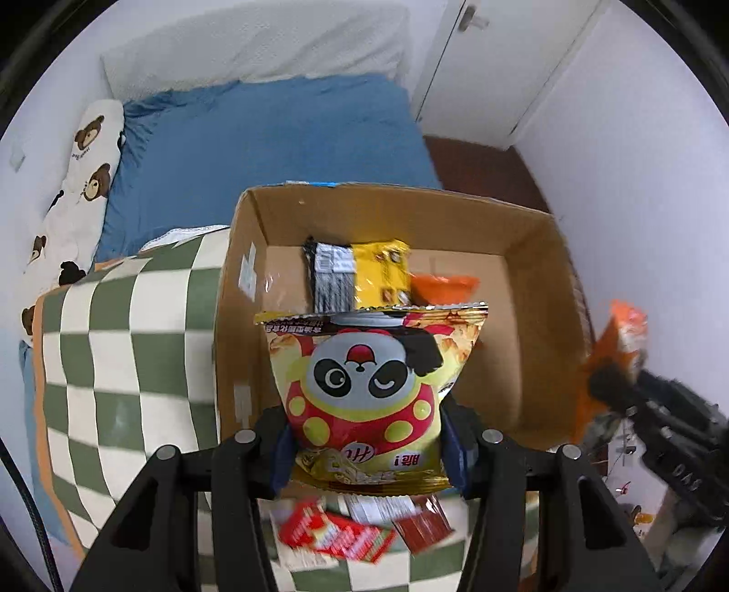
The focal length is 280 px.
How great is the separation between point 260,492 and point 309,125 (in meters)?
1.04

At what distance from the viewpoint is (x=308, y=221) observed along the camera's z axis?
258mm

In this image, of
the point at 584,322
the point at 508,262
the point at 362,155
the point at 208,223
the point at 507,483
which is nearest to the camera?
the point at 507,483

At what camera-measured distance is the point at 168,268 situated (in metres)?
0.26

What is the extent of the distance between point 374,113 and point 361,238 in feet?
2.91

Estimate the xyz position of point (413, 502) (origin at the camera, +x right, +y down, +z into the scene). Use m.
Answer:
(0.051, 0.214, 0.254)

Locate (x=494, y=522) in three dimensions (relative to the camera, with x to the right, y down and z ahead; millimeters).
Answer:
(28, 47, 43)

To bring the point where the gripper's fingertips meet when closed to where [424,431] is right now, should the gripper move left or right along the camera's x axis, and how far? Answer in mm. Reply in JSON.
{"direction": "right", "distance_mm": 19}

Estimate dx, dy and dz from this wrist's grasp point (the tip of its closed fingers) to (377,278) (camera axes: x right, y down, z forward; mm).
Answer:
(10, -66, 142)

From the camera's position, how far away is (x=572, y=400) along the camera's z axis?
0.722 feet

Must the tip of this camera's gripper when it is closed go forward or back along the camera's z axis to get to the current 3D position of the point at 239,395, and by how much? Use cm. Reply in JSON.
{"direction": "forward", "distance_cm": 7.3}

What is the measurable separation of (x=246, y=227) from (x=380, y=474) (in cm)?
21.6

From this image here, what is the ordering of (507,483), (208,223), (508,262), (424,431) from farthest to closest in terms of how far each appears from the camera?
(208,223)
(508,262)
(424,431)
(507,483)

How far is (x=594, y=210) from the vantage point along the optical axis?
1.13 m

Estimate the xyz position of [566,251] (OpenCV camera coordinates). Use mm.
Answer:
(211, -62, 237)

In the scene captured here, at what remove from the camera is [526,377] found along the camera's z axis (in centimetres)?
29.3

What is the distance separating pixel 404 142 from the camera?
855 millimetres

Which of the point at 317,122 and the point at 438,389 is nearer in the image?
the point at 438,389

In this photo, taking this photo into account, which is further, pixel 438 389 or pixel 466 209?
pixel 466 209

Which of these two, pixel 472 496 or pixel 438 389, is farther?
pixel 438 389

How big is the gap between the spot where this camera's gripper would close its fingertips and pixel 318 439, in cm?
5.0

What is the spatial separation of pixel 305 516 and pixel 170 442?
16.4cm

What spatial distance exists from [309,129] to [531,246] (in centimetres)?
84.9

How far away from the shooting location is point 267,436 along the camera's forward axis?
78 mm

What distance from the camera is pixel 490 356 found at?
0.997 feet

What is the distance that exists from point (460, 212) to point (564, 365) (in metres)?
0.19

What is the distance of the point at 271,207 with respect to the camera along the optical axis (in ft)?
0.75
